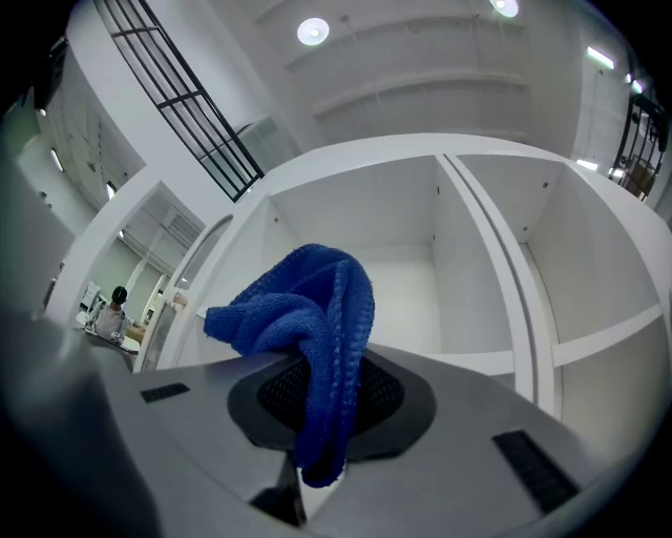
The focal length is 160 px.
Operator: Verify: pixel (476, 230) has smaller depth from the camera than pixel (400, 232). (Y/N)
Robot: Y
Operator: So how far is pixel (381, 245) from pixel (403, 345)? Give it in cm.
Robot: 26.3
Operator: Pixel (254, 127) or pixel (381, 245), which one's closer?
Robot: pixel (381, 245)
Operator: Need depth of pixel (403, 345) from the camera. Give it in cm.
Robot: 29.2
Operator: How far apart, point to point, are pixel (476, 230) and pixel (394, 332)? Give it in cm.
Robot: 25.9
